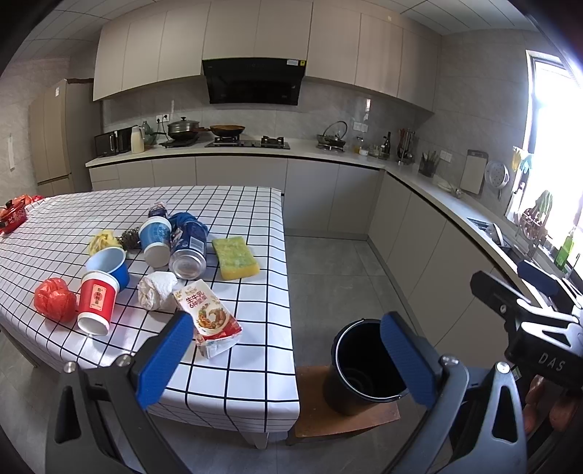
1. Would the steel scourer at (131, 239) be left of centre in a horizontally flipped copy of this image?
no
2. Which way, left or right, should the view swing so the shot moves off the blue can at (190, 250) and onto the yellow wrapper at (102, 243)?
left
3. Suppose the picture is mirrored left-to-right. Is the yellow wrapper at (102, 243) then to the left or right of the blue can at (190, 250)?
right
4. If only the left half of the picture were blacked out, would the blue-white cup at (156, 241) be mostly blacked out too?
yes
5. Is it wrong to say the yellow-green sponge at (235, 257) isn't to the right of the blue cup at (109, 263)?
yes
